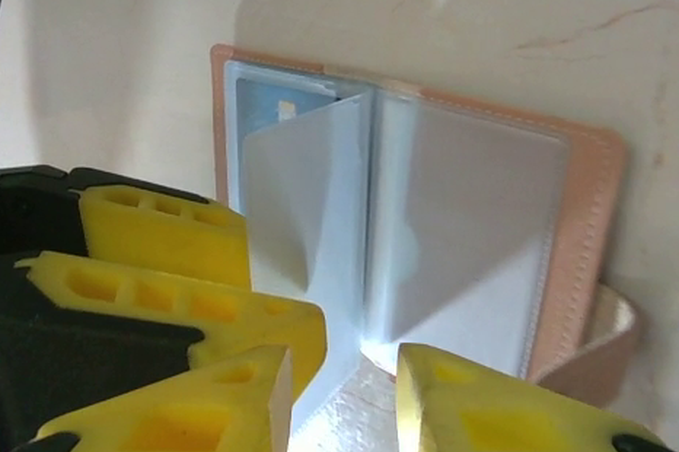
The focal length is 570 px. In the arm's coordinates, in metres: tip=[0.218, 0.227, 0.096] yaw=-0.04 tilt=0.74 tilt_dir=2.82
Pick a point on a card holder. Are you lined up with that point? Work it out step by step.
Card holder: at (442, 219)
Spot straight below the gripper: (550, 230)
Offset right in the image: about -0.035 m
Offset up in the image: about -0.006 m
Image right, in the arm's axes = (cos(yaw), sin(yaw)) = (cos(-0.04), sin(-0.04)) = (0.999, -0.040)
Image up, in the arm's axes = (-sin(yaw), cos(yaw)) = (0.040, 0.999)
Move = offset right * image right + offset up * image up = -0.035 * (0.999, -0.040) + (-0.006) * (0.040, 0.999) = (-0.035, -0.005) m
New position = tip + move = (0.218, 0.227) + (-0.035, -0.005) = (0.183, 0.222) m
Length of the move = sqrt((-0.035)^2 + (-0.005)^2) = 0.035 m
Lined up (within 0.02 m)? 0.035 >= 0.02, so no
